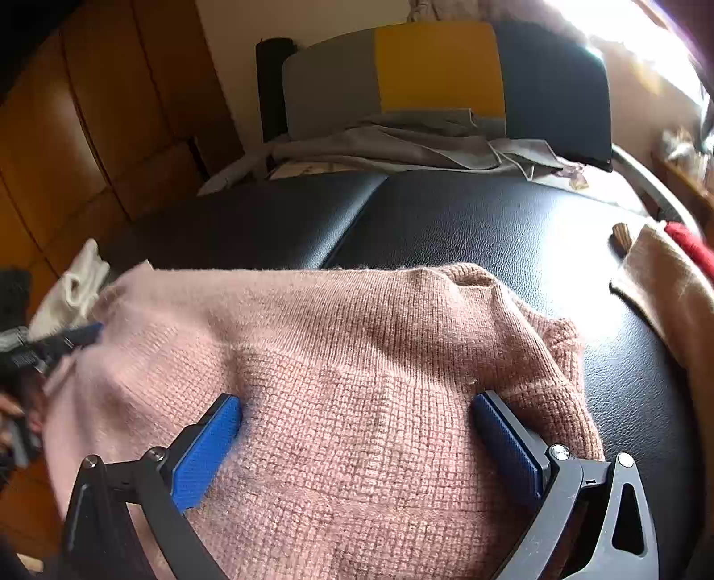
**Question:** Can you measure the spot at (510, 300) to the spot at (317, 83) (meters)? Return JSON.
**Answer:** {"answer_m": 0.995}

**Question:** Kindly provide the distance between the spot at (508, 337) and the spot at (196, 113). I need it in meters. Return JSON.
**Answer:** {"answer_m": 1.471}

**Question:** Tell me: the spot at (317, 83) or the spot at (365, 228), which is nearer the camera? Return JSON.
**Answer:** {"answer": "spot at (365, 228)"}

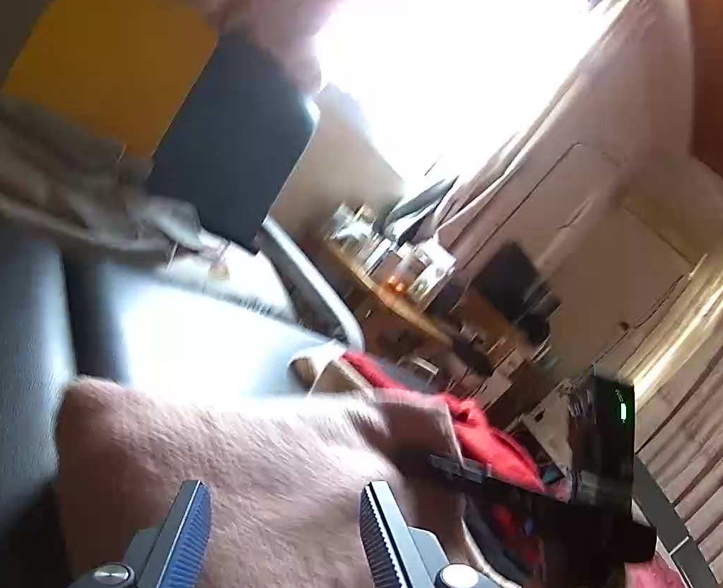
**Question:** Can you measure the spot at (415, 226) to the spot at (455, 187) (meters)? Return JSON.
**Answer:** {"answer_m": 0.248}

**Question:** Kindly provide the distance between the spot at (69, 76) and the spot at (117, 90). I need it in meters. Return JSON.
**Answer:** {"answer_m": 0.114}

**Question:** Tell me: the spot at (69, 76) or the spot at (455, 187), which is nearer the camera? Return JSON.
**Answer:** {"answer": "spot at (69, 76)"}

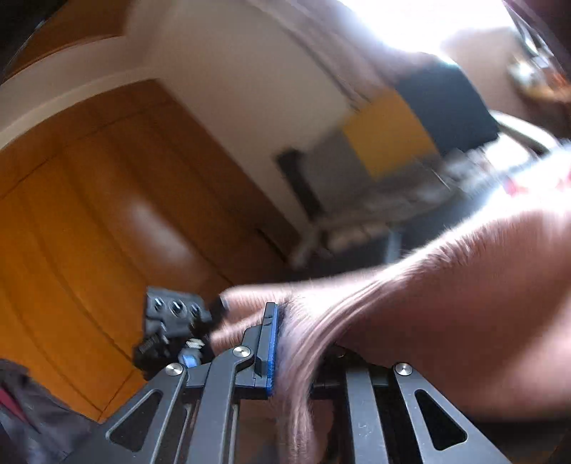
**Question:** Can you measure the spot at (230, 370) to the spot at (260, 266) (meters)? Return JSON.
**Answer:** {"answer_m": 1.416}

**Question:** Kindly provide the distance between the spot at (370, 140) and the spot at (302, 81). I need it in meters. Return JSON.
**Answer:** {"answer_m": 0.605}

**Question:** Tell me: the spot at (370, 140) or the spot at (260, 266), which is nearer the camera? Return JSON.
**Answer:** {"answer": "spot at (370, 140)"}

